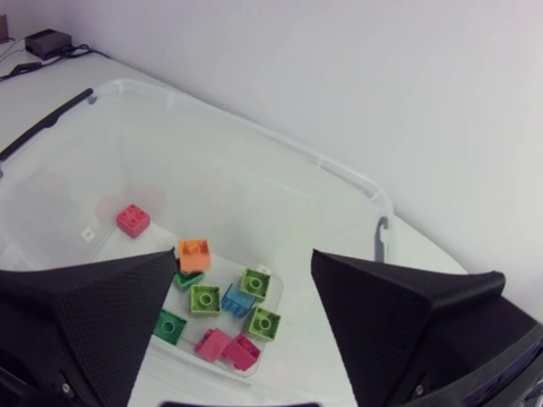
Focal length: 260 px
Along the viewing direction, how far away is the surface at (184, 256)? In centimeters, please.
25.7 centimeters
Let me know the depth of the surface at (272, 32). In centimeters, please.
37.9 centimeters
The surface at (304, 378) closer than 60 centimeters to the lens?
yes
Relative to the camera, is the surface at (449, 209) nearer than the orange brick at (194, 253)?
no
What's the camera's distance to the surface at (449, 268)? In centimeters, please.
45.1 centimeters
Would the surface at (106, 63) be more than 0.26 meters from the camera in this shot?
yes
